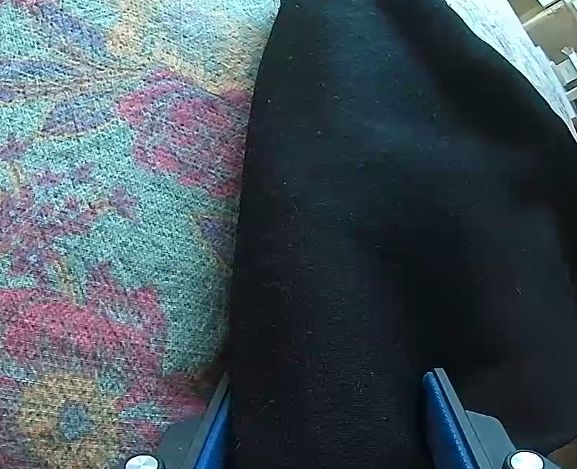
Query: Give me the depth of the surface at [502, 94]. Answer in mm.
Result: Approximately 182 mm.
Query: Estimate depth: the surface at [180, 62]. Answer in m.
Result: Approximately 0.157 m.
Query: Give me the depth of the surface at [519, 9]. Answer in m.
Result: Approximately 2.103 m.
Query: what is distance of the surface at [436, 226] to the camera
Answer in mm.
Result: Approximately 135 mm.
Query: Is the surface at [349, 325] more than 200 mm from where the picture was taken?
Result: No.
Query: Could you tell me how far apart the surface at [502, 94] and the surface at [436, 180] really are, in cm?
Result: Approximately 8.2 cm.
